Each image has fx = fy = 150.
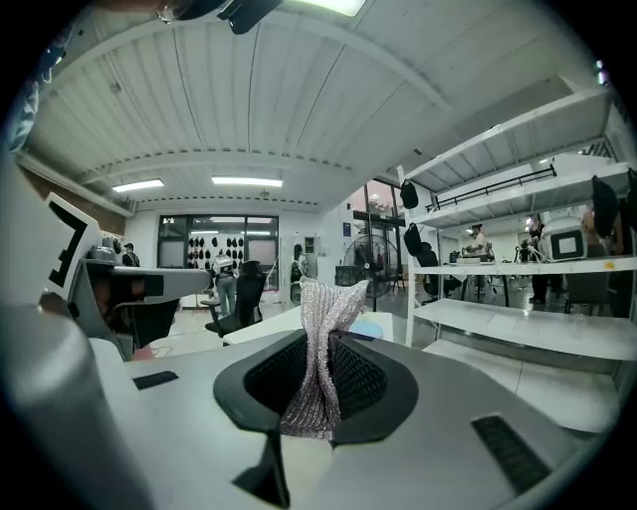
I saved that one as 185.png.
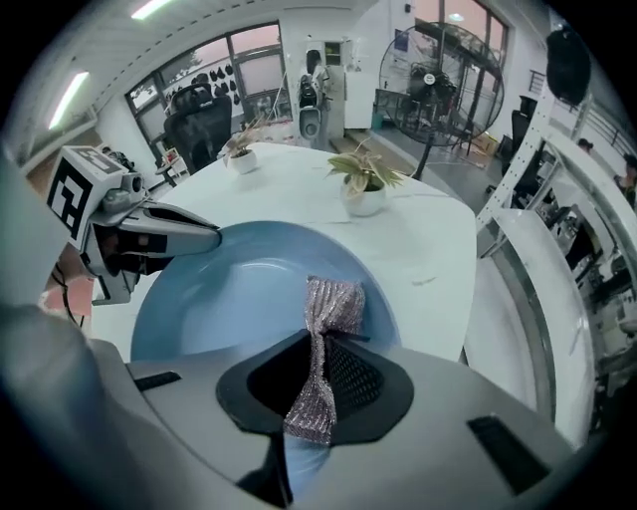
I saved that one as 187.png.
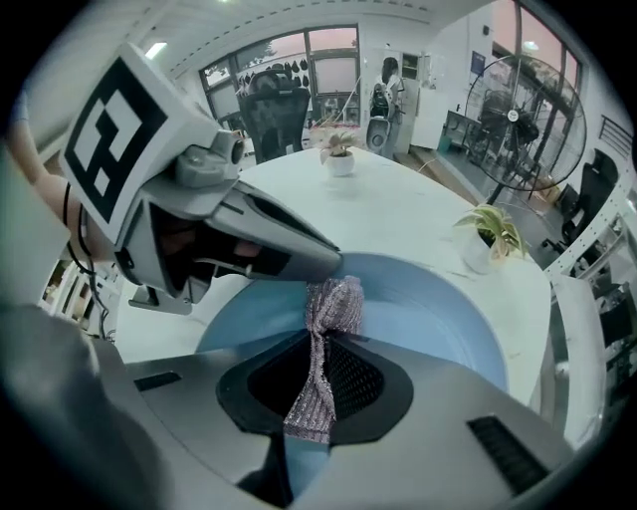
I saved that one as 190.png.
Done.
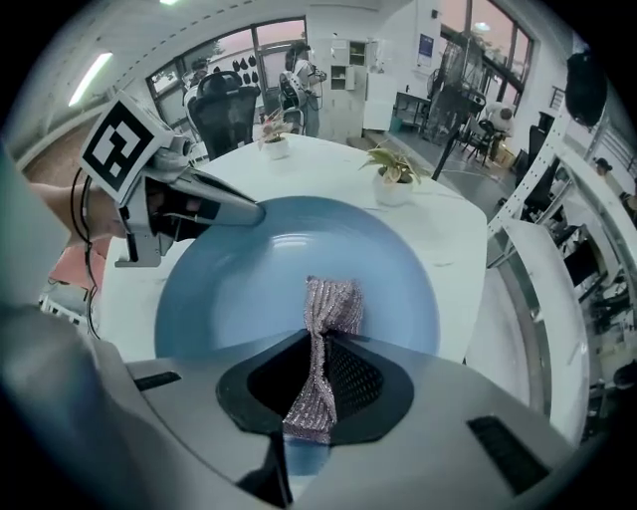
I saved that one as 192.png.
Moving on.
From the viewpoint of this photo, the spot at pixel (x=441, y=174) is 4 ft away.
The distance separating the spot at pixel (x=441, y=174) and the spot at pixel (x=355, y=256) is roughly 6 ft.
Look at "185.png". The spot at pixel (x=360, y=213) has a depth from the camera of 16 ft.
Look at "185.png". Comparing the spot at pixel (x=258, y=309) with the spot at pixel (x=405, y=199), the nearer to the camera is the spot at pixel (x=405, y=199).
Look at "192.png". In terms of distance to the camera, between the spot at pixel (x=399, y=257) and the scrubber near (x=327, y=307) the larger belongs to the spot at pixel (x=399, y=257).
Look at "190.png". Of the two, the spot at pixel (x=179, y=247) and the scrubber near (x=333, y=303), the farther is the scrubber near (x=333, y=303).
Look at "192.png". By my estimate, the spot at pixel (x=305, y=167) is 1 ft from the camera.
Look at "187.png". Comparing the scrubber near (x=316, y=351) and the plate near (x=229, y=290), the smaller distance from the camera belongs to the scrubber.
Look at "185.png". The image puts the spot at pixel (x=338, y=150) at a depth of 7 ft.
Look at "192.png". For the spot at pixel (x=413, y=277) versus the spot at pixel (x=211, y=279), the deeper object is the spot at pixel (x=211, y=279).
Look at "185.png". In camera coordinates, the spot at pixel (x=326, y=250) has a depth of 14 ft.
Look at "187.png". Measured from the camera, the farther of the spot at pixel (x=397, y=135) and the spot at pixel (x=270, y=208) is the spot at pixel (x=397, y=135).
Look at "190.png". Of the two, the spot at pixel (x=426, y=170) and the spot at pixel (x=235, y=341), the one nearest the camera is the spot at pixel (x=235, y=341).
